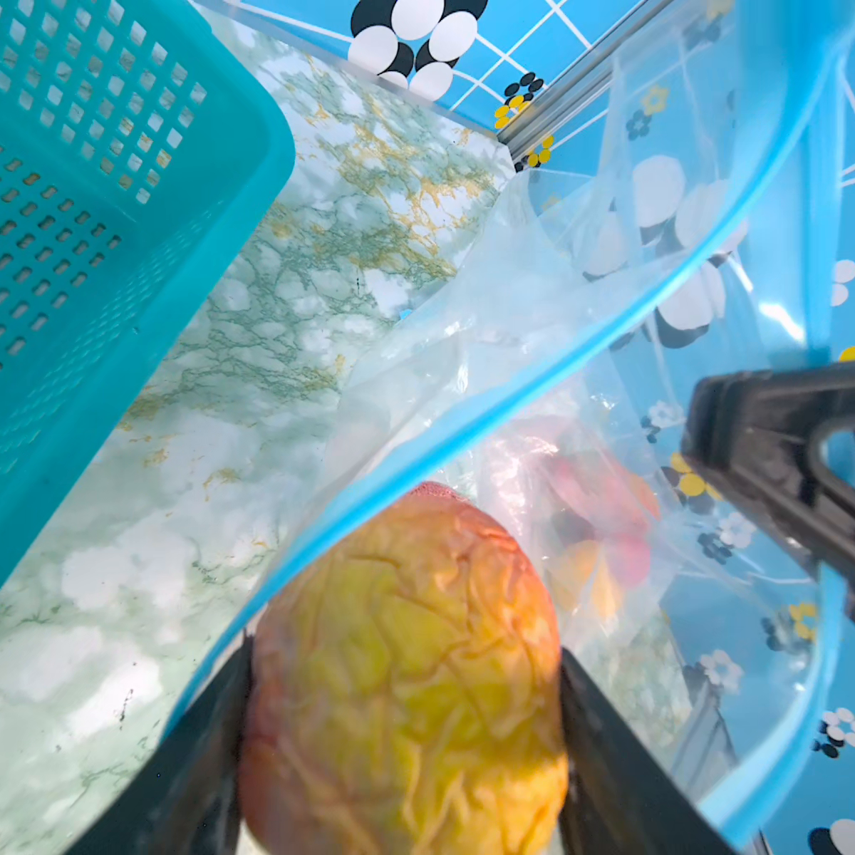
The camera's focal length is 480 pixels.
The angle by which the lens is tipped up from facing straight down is 48 deg.
